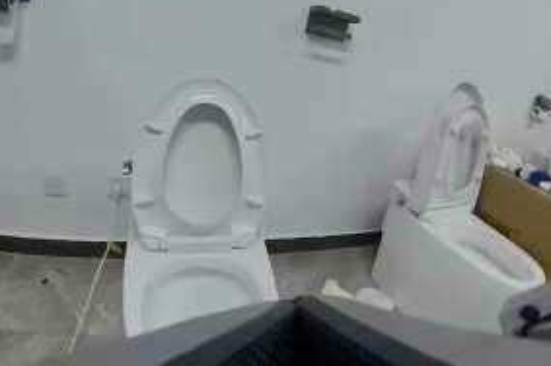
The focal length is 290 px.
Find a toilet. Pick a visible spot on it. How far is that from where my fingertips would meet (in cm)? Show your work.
Where the fingertips would meet: at (299, 291), depth ≈ 11.0 cm
Toilet: at (195, 257), depth ≈ 74.1 cm
Ahead = object depth − fingertip depth = 74.1 − 11.0 = 63.1 cm
Right of the fingertips ≈ -23.1 cm
Down from the fingertips ≈ 21.7 cm
Total distance = √(ahead² + right² + down²) = √(63.1² + (-23.1)² + 21.7²) = 70.6 cm
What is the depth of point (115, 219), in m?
1.057
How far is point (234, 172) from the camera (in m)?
0.777
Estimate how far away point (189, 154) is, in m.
0.761
